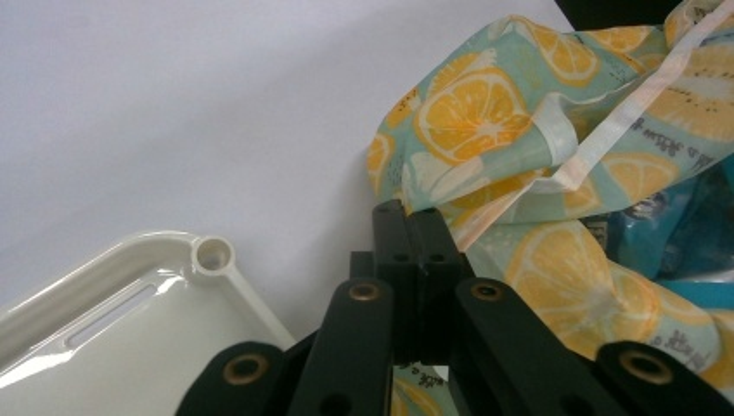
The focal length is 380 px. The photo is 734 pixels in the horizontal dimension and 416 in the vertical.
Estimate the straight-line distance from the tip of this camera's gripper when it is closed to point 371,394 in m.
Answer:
0.066

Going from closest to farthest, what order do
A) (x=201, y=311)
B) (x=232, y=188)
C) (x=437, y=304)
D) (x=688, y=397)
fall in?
(x=688, y=397)
(x=437, y=304)
(x=201, y=311)
(x=232, y=188)

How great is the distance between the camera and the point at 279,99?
0.730ft

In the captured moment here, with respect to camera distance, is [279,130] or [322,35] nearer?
[279,130]

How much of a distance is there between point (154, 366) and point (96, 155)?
0.098 metres

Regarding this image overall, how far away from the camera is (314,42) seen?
24.7 centimetres

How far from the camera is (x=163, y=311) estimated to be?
16.2cm

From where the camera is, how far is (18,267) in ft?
0.481

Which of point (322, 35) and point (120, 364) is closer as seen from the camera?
point (120, 364)

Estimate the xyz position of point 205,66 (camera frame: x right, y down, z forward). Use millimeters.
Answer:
(-90, -79, 207)

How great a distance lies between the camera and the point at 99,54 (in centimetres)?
18.4

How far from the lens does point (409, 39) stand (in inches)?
11.48

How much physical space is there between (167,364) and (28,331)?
50mm

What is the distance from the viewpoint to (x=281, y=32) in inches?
9.34

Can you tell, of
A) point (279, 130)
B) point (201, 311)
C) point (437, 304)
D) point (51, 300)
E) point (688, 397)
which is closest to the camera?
point (688, 397)

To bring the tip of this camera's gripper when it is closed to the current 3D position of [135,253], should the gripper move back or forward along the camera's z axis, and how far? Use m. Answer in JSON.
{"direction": "forward", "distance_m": 0.032}

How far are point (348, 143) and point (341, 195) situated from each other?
3.6 centimetres

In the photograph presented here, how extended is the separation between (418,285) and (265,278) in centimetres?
12.6

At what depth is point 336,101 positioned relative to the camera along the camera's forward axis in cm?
24.1

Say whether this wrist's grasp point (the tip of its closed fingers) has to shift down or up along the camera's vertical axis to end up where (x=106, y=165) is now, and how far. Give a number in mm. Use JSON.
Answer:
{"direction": "up", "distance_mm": 27}

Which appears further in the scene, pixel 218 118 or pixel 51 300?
pixel 218 118

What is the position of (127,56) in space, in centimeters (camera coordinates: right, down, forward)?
(-12.2, -7.7, 18.9)

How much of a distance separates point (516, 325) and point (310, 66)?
0.218 meters

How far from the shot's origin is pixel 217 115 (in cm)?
20.2

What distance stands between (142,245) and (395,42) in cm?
22.6

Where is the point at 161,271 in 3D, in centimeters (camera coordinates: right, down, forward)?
(-9.0, 2.7, 16.4)

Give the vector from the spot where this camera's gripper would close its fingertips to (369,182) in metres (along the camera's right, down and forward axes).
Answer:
(-0.008, -0.023, 0.121)
